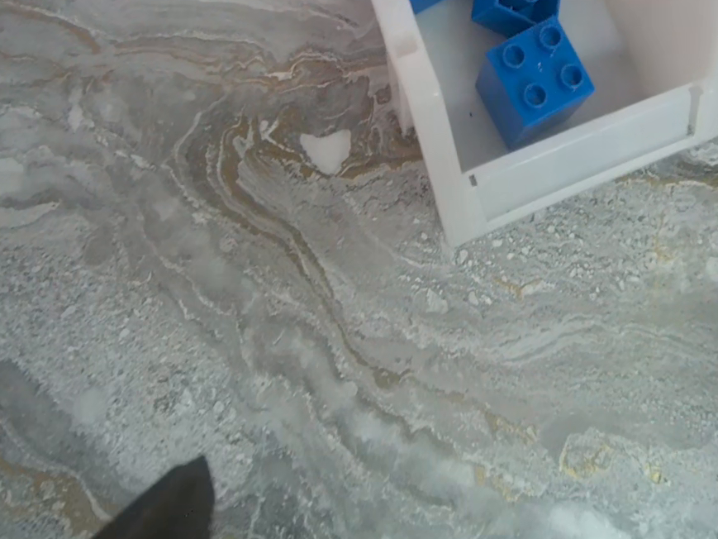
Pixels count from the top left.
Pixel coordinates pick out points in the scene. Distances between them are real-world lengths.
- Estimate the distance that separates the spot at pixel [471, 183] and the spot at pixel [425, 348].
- 7.5 cm
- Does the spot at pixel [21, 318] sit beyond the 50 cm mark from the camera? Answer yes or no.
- no
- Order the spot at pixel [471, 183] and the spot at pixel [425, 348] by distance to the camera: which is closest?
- the spot at pixel [471, 183]
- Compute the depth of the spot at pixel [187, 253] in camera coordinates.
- 24.7 cm
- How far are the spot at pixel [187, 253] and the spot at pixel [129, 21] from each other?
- 9.7 cm
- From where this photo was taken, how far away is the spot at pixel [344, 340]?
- 23.9 cm
